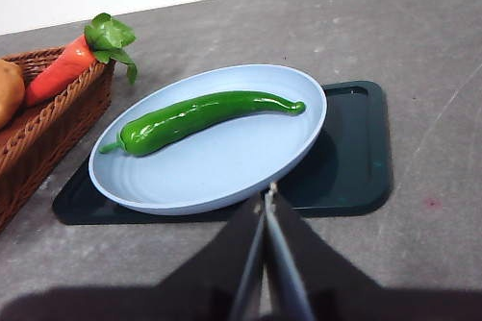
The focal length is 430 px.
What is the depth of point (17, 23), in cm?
86.0
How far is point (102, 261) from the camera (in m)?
0.30
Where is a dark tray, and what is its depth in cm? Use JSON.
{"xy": [342, 179], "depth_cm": 30.7}
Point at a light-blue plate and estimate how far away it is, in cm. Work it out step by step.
Position in the image: (226, 161)
Opposite edges: (94, 184), (325, 97)
Size in the image = sqrt((325 - 94)^2 + (184 - 97)^2) = 247 px
Physical size ≈ 18.9 cm
Depth = focal length * physical size / size in the image = 430 * 18.9 / 247 = 32.9 cm
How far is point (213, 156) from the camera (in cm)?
36.1
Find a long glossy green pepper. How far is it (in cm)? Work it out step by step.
Position in the image: (163, 126)
Opposite edges: (115, 140), (280, 97)
Size in the image = sqrt((280 - 115)^2 + (140 - 97)^2) = 171 px
Physical size ≈ 14.7 cm
Depth = focal length * physical size / size in the image = 430 * 14.7 / 171 = 37.0 cm
